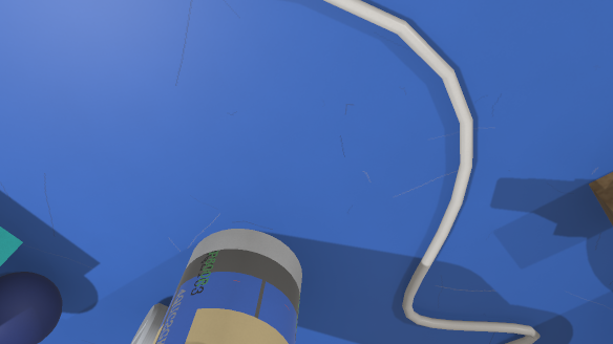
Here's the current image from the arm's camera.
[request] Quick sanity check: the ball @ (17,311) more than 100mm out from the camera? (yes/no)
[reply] Yes.
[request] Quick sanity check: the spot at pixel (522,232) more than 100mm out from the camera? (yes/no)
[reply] Yes.
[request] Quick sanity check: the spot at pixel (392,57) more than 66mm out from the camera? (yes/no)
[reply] Yes.
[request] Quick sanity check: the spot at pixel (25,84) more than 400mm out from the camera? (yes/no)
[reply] No.
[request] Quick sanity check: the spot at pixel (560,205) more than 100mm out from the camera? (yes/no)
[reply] Yes.
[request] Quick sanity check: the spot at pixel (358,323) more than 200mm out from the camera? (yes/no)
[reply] Yes.
